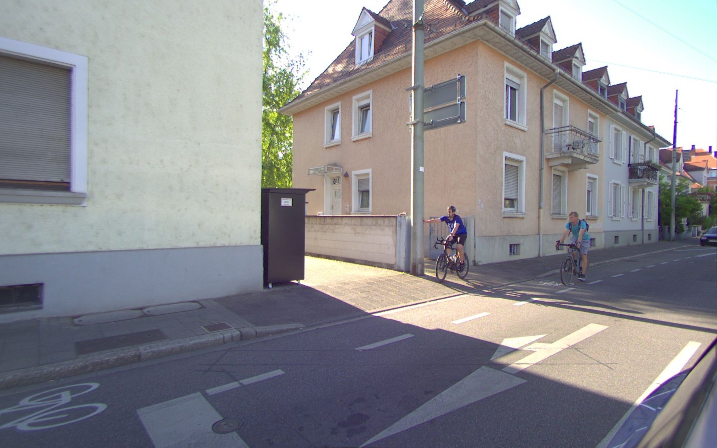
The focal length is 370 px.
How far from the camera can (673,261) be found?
14.6m

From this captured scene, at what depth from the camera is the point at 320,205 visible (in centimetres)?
1896

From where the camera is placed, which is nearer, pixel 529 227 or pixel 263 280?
pixel 263 280

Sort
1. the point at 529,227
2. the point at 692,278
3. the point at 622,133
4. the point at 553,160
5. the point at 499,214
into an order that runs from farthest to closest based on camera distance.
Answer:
the point at 622,133 → the point at 553,160 → the point at 529,227 → the point at 499,214 → the point at 692,278

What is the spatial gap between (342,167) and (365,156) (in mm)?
1638

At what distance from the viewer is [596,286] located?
8.83 metres

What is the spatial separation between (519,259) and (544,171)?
4076mm

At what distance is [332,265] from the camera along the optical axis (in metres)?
10.5

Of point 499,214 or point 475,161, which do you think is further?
point 499,214

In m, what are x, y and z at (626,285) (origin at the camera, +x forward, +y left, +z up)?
(8.92, -6.56, -1.52)

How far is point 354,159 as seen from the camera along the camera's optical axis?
1685 cm

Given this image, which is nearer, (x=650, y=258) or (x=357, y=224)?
(x=357, y=224)

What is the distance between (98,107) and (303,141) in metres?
14.8

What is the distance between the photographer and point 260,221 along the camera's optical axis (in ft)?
23.7

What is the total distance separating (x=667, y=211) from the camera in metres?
30.9

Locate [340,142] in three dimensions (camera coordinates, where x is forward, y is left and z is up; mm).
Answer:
(17610, 650, 3545)

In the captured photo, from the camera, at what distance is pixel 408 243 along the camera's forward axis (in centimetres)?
992

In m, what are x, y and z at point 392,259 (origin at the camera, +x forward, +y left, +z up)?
(10.27, -1.07, -1.06)

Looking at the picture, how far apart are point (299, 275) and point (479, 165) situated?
7.41 metres

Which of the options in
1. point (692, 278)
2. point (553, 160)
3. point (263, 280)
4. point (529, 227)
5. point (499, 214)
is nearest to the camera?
point (263, 280)

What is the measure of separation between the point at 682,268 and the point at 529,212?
16.5 ft

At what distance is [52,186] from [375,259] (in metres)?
7.54

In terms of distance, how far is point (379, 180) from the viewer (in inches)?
614
